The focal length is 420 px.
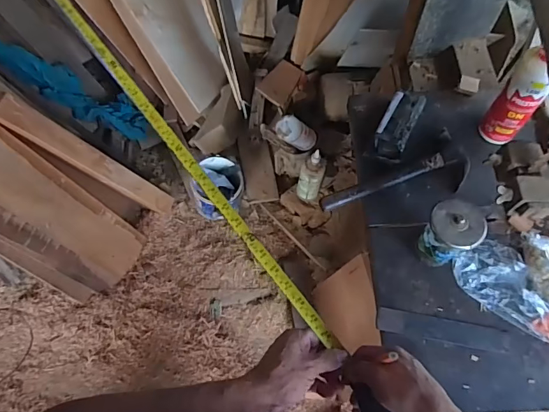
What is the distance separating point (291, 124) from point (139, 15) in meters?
0.728

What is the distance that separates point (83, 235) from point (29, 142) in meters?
0.380

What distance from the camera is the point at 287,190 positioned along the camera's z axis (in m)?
1.710

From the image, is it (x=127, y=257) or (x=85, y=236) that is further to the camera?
(x=127, y=257)

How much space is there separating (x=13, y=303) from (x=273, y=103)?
1318mm

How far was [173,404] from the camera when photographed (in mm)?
449

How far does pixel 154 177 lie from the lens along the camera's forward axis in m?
1.831

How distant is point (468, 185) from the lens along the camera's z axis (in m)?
0.761

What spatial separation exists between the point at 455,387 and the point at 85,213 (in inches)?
48.39

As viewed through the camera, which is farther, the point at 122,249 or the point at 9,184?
the point at 122,249

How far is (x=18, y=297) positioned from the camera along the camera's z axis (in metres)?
1.650

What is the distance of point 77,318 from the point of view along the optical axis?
1.557 m

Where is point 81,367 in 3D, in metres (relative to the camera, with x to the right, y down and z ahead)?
(-0.706, 0.588, 1.538)

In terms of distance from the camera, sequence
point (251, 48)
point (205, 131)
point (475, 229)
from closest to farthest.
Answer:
point (475, 229), point (205, 131), point (251, 48)

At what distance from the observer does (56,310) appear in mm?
1563

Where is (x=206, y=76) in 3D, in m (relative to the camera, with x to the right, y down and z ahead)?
(-0.291, -0.559, 1.812)

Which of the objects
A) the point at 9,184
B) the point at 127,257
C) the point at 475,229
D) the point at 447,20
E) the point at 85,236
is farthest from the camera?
the point at 127,257

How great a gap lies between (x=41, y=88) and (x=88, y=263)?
2.177 ft

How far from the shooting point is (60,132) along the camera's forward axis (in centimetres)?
125.7

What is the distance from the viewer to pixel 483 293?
0.681m

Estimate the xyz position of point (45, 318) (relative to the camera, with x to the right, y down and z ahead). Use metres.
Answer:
(-0.860, 0.423, 1.581)

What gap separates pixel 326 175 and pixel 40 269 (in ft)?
3.519
